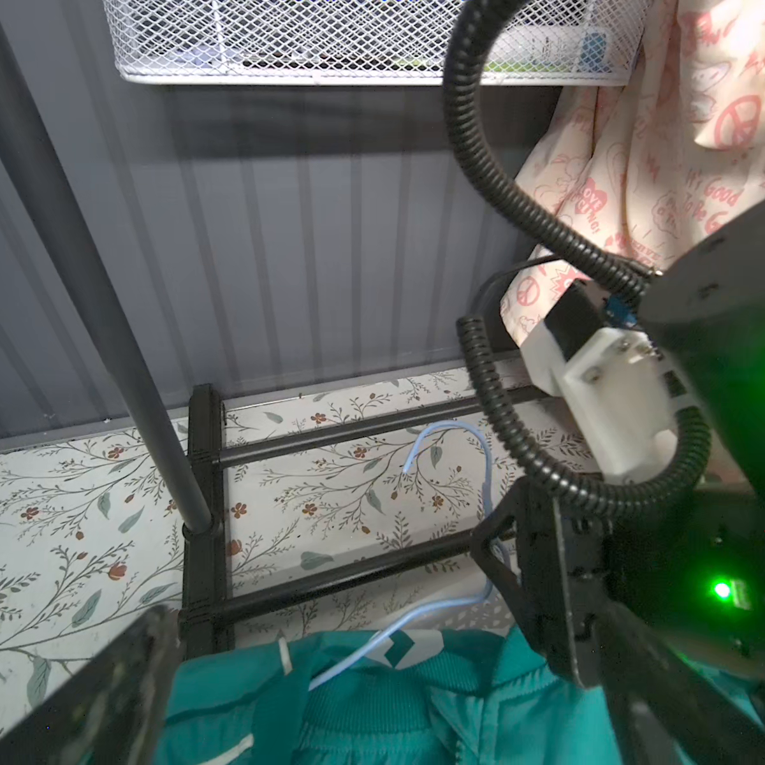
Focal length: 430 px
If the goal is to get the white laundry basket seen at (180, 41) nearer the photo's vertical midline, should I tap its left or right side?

left

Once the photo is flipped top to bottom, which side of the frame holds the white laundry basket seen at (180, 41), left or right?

left

